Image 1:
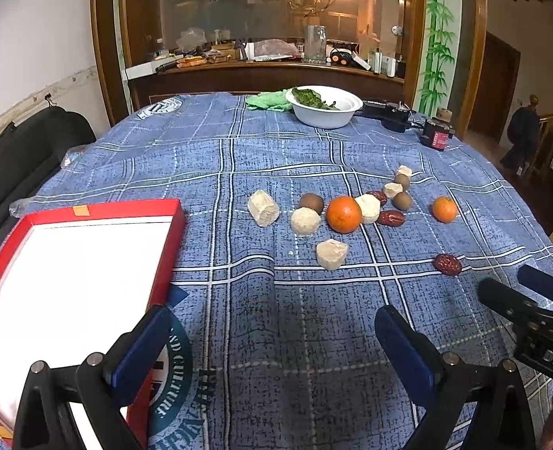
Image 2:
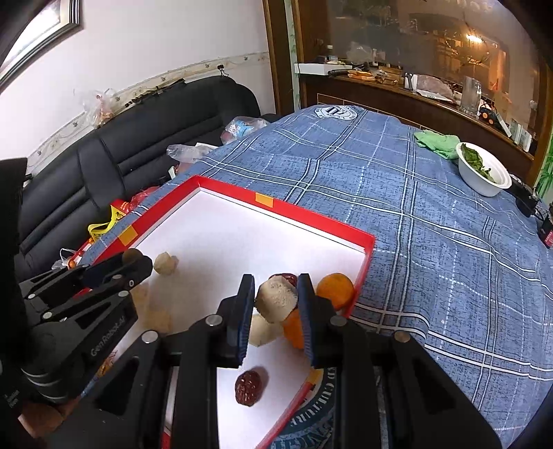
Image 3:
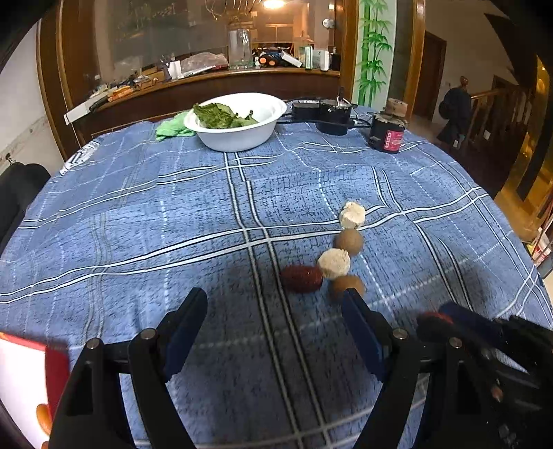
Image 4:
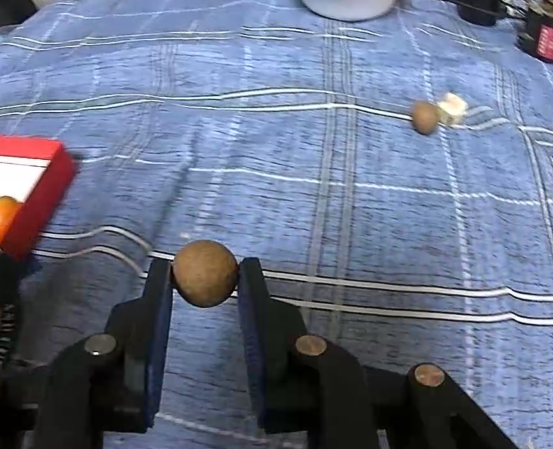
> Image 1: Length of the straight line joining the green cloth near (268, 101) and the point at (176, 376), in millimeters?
Around 527 mm
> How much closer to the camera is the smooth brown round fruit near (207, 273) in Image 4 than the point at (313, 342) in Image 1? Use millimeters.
34 mm
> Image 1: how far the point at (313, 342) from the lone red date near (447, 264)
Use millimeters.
Around 137 mm
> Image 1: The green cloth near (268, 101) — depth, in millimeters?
Around 494 mm
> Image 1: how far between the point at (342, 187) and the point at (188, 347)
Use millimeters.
Around 224 mm
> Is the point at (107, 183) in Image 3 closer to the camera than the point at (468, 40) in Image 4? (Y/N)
Y
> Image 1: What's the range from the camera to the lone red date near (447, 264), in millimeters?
Around 175 mm
